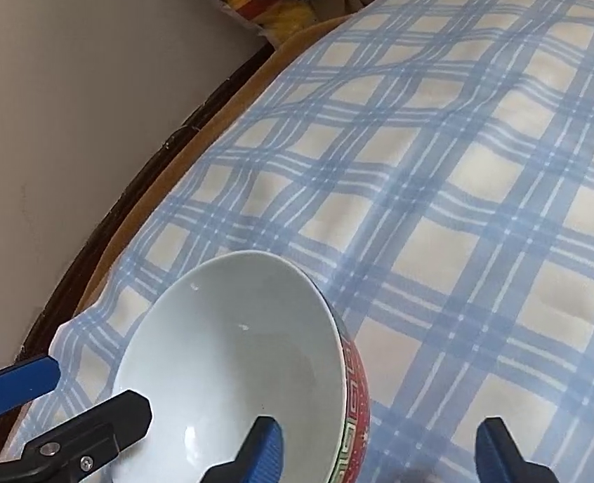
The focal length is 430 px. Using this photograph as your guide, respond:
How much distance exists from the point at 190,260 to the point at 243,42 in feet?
3.217

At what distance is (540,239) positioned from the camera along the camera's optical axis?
15.8 cm

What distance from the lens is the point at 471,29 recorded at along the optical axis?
0.892ft

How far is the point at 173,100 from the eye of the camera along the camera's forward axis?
102.6 cm

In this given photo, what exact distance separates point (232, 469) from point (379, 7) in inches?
15.71

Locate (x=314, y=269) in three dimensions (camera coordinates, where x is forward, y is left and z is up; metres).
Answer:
(0.201, -0.008, -0.013)

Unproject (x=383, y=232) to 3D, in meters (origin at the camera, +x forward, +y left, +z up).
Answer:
(0.193, -0.039, 0.004)

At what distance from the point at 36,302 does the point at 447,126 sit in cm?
105.9

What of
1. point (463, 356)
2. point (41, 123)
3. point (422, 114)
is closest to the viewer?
point (463, 356)

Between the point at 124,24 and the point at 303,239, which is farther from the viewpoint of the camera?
the point at 124,24

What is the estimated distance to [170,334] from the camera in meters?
0.173

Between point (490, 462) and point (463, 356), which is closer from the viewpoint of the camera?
point (490, 462)

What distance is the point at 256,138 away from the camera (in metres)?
0.299

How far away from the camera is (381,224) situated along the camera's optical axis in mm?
196

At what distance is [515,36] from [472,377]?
0.763 ft

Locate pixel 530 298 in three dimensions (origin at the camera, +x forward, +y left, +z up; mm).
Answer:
(146, -88, -20)

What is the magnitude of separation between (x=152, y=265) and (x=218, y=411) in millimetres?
134

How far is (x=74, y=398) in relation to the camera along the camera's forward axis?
0.250 m

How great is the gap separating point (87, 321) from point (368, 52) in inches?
11.07

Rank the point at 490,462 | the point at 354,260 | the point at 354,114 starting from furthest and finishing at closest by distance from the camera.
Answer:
the point at 354,114 → the point at 354,260 → the point at 490,462

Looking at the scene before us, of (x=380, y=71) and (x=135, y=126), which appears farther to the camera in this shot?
(x=135, y=126)

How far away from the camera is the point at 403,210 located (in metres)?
0.195

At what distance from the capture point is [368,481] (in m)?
0.140
